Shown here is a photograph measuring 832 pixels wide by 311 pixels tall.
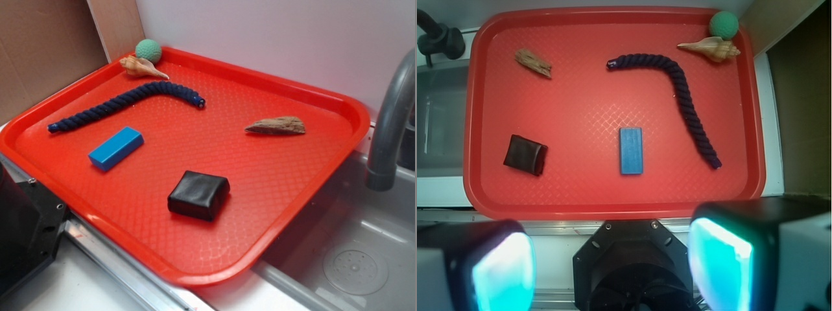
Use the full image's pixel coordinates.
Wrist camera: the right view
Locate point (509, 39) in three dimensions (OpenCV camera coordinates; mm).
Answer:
(-155, -177, 304)

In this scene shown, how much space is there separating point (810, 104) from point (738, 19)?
16.8cm

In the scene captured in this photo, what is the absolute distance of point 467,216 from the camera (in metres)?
0.285

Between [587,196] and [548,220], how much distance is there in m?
0.059

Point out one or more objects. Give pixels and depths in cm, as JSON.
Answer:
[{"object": "wood chip", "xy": [533, 63], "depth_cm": 28.7}, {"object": "tray", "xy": [611, 194], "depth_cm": 28.8}]

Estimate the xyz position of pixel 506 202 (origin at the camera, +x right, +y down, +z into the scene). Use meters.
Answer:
(-0.147, 0.060, 0.286)

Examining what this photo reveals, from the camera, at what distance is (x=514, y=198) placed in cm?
28.6

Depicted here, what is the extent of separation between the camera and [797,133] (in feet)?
0.888

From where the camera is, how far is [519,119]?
0.295m

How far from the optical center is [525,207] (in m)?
0.283

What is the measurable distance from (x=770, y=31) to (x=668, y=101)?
16.1cm

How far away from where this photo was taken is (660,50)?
1.000ft

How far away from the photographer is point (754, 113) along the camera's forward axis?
28.8cm

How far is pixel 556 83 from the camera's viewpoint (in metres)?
0.299

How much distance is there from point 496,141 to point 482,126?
31 mm
